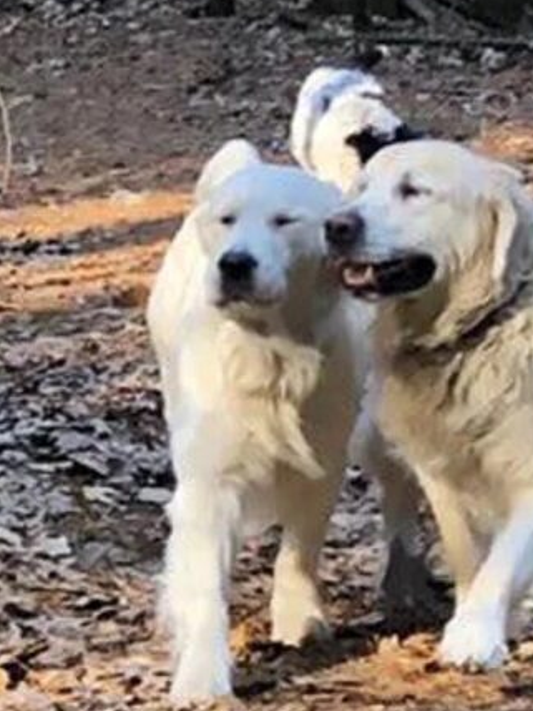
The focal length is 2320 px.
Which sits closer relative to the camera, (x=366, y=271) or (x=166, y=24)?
(x=366, y=271)

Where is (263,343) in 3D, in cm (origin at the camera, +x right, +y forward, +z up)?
(-1, 556, 3)

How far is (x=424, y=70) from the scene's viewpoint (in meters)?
15.5

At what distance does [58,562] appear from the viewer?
6773mm

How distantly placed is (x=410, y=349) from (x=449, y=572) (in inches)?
32.0

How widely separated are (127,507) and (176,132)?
23.4 ft

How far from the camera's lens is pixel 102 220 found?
39.4ft

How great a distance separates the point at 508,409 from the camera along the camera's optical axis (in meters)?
5.74

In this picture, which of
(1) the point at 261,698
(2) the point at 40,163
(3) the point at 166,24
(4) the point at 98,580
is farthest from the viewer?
(3) the point at 166,24

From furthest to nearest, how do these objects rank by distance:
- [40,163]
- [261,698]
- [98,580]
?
[40,163] > [98,580] > [261,698]

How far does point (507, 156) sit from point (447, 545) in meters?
7.19

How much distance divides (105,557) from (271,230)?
1.75 m

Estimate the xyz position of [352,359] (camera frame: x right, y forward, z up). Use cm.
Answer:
(21, 577, -1)

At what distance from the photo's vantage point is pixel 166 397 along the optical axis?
20.9 feet

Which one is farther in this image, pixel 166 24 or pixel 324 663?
pixel 166 24

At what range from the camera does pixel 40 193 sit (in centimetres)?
1286

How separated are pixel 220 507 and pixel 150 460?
2346 mm

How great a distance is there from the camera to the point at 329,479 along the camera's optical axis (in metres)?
5.81

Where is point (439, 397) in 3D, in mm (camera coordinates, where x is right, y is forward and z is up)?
(428, 5751, -105)

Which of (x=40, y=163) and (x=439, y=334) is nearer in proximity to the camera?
(x=439, y=334)

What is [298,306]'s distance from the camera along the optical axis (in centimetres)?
557

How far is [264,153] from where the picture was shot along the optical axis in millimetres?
12990

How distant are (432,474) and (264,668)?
0.64 m
